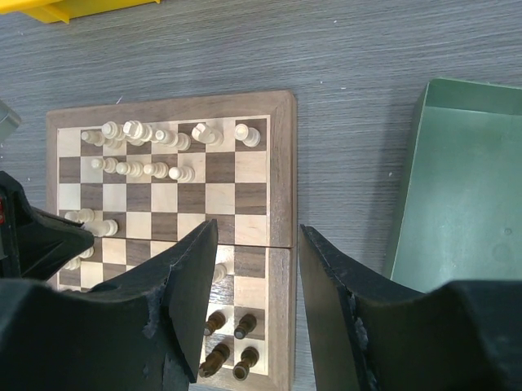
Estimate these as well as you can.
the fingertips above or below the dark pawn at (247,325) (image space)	above
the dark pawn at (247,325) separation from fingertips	17.0 centimetres
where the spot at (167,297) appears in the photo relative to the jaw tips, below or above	below
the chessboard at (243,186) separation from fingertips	15.1 centimetres
